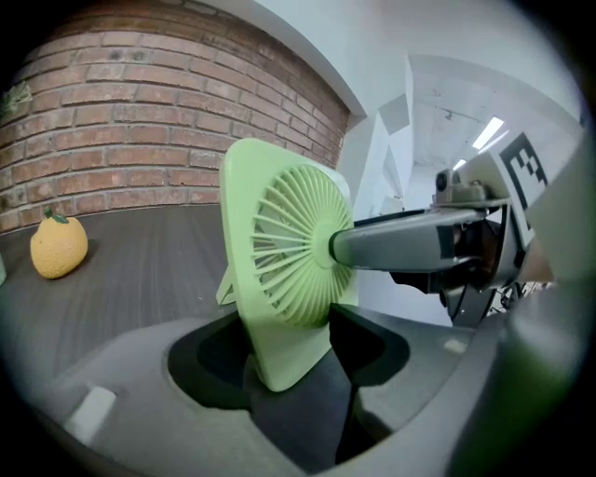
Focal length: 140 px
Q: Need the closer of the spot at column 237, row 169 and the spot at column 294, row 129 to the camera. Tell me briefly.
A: The nearer one is the spot at column 237, row 169.
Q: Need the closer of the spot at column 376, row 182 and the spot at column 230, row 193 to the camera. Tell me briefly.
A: The nearer one is the spot at column 230, row 193.
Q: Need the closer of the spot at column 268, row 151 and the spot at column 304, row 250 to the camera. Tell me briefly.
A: The nearer one is the spot at column 268, row 151.
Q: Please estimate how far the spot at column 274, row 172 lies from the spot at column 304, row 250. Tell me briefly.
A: Around 5.2 cm.
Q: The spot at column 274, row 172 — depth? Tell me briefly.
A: The depth is 7.3 cm.
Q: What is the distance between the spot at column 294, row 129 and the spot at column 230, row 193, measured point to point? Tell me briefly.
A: I'd say 67.0 cm.
